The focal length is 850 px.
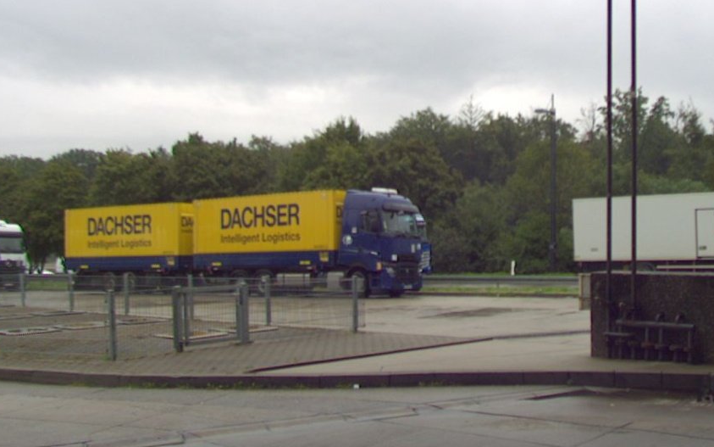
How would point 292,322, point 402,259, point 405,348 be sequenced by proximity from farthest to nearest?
point 402,259 → point 292,322 → point 405,348

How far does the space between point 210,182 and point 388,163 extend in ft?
43.4

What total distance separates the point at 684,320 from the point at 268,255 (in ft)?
82.4

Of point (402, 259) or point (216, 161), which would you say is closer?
point (402, 259)

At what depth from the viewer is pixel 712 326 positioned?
31.2ft

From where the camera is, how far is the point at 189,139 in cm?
6693

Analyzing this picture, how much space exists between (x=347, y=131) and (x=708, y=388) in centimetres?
4918

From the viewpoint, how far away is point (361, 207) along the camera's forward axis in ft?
102

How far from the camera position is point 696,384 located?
348 inches

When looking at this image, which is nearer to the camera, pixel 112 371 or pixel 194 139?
pixel 112 371

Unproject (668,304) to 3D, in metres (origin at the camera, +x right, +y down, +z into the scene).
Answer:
(3.76, 0.94, 9.92)

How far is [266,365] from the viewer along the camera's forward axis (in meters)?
10.7

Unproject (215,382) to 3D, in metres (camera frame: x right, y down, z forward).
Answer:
(-1.61, 1.77, 9.80)

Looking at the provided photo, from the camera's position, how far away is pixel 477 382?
9.39 metres

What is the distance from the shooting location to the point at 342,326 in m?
14.7

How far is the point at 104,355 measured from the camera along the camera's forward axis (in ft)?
37.9

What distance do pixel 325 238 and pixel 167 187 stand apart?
33000 mm

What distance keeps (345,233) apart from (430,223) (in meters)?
22.1

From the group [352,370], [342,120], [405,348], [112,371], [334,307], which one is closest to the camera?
[352,370]

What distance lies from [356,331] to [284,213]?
19184 millimetres

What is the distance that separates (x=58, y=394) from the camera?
1000 cm

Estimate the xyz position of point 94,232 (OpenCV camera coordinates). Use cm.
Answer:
(-1214, 43, 4047)

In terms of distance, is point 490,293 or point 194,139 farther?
point 194,139
